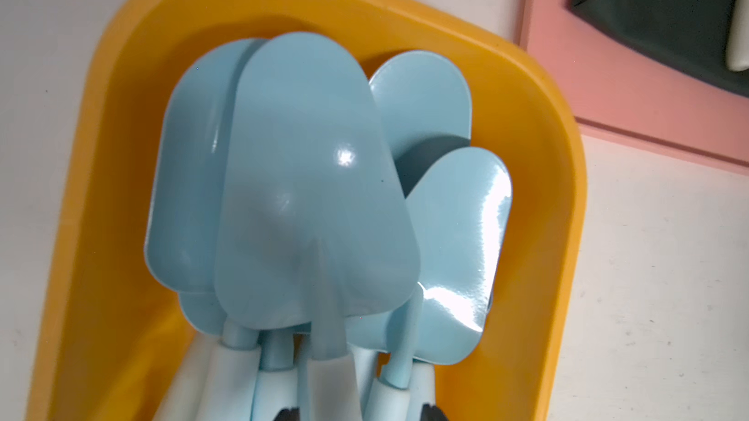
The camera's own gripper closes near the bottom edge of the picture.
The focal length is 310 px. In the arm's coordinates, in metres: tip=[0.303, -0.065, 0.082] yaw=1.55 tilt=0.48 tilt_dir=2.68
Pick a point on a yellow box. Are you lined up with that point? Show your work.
Yellow box: pixel (545, 215)
Going straight down, the gripper lands at: (331, 339)
Gap right in the picture ≈ 0.079 m
Gap up in the picture ≈ 0.060 m
Picture right, in the arm's axes = (cos(yaw), sin(yaw)) = (cos(1.55), sin(1.55)) = (0.021, 1.000)
Picture up, in the arm's axes = (-sin(yaw), cos(yaw)) = (-1.000, 0.021)
Move = gap right × picture right + gap up × picture up = 0.079 × (0.021, 1.000) + 0.060 × (-1.000, 0.021) = (-0.058, 0.080) m
Goal = tip + move = (0.303, -0.065) + (-0.058, 0.080) = (0.245, 0.015) m
Length of the move = √((-0.058)² + 0.080²) = 0.099 m
Lined up (within 0.02 m)? 0.099 ≥ 0.02, so no
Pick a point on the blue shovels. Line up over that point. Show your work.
Blue shovels: pixel (316, 191)
Going straight down, the gripper lands at: (331, 339)
Gap right in the picture ≈ -0.011 m
Gap up in the picture ≈ 0.067 m
Picture right, in the arm's axes = (cos(yaw), sin(yaw)) = (cos(1.55), sin(1.55)) = (0.021, 1.000)
Picture up, in the arm's axes = (-sin(yaw), cos(yaw)) = (-1.000, 0.021)
Move = gap right × picture right + gap up × picture up = -0.011 × (0.021, 1.000) + 0.067 × (-1.000, 0.021) = (-0.067, -0.010) m
Goal = tip + move = (0.303, -0.065) + (-0.067, -0.010) = (0.236, -0.075) m
Length of the move = √((-0.067)² + (-0.010)²) = 0.068 m
Lined up to begin with (within 0.02 m)? 0.068 ≥ 0.02, so no
